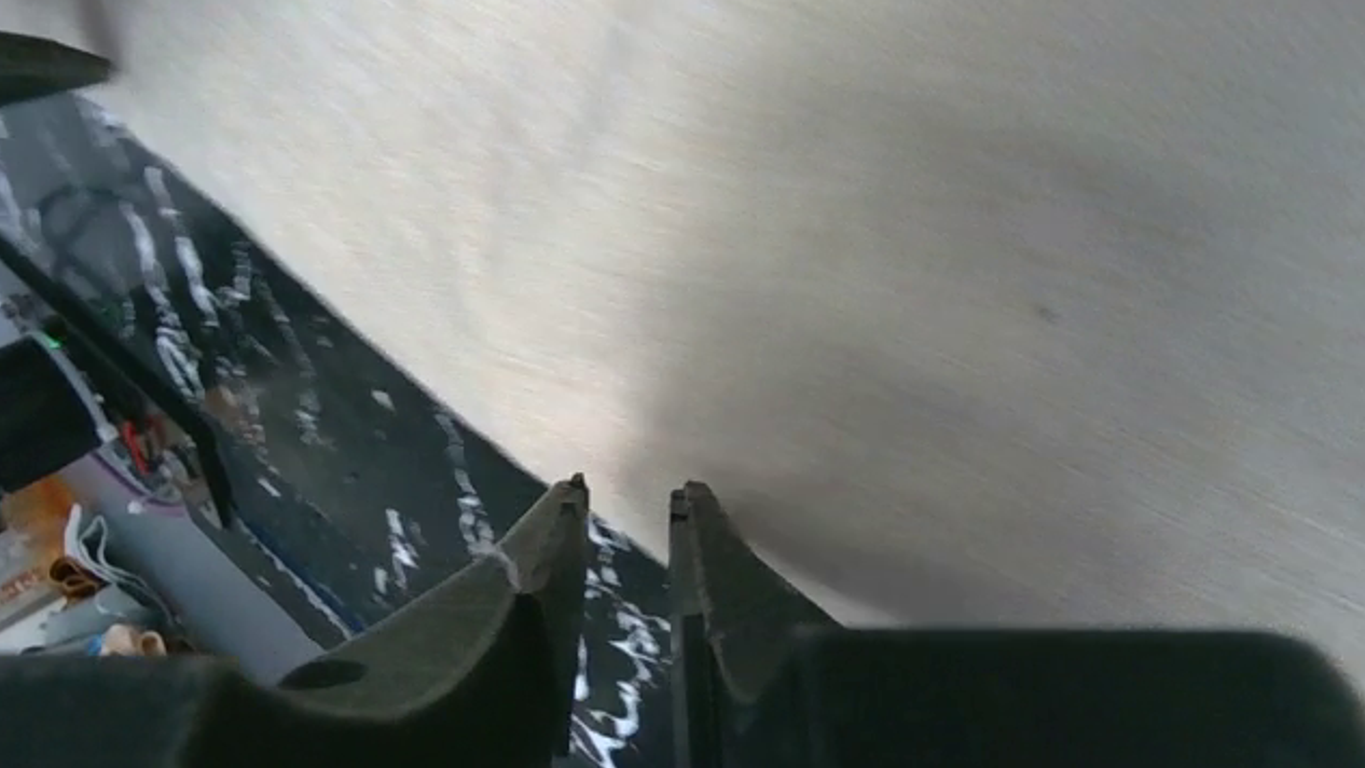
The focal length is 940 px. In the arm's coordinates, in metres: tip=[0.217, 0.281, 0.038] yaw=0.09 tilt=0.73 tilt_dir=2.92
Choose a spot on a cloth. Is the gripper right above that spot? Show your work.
Cloth: at (977, 206)
Spot straight below the gripper: (727, 414)
Gap right in the image ≈ 0.036 m
Gap up in the image ≈ 0.053 m
Image right, in the arm's axes = (cos(yaw), sin(yaw)) = (cos(0.09), sin(0.09)) = (0.996, 0.090)
Image up, in the arm's axes = (-sin(yaw), cos(yaw)) = (-0.090, 0.996)
Move = gap right × image right + gap up × image up = 0.036 × (0.996, 0.090) + 0.053 × (-0.090, 0.996) = (0.031, 0.056) m
Target = tip + move = (0.217, 0.281) + (0.031, 0.056) = (0.248, 0.337) m
Distance to move = √(0.031² + 0.056²) = 0.064 m
Lined up (within 0.02 m)? 0.064 ≥ 0.02, so no
